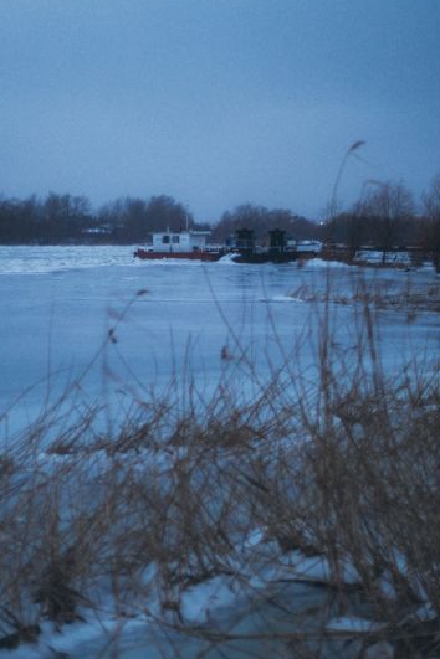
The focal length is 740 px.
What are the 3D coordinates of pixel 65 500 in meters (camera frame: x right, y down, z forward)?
(-0.60, 0.67, 2.90)

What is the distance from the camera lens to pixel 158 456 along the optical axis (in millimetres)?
3480

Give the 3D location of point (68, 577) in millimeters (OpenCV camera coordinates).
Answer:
(-440, 725, 2167)

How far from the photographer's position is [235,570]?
2.28 meters

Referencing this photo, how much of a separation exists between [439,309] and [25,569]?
9.08 meters

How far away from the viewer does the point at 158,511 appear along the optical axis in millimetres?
2397

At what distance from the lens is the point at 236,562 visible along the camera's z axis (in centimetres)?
238

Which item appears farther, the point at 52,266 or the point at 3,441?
the point at 52,266

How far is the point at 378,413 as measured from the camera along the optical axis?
8.07 ft

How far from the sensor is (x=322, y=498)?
2.31 meters

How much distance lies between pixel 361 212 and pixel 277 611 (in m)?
1.87

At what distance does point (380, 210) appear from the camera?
3.34 meters

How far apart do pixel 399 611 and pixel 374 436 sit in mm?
788

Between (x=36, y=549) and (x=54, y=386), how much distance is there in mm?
3274

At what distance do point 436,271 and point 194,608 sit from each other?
48.8 ft

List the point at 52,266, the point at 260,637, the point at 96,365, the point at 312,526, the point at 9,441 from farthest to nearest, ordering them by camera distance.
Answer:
the point at 52,266 > the point at 96,365 > the point at 9,441 > the point at 312,526 > the point at 260,637

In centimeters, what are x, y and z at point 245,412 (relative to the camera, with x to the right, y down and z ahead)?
(13, 42, 375)

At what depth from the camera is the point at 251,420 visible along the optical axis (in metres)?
3.68

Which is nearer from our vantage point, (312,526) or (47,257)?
(312,526)

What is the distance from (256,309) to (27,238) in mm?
52626

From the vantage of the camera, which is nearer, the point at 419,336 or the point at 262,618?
the point at 262,618

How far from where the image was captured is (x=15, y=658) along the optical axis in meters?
1.89

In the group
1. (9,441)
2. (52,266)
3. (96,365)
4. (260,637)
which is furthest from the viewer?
(52,266)
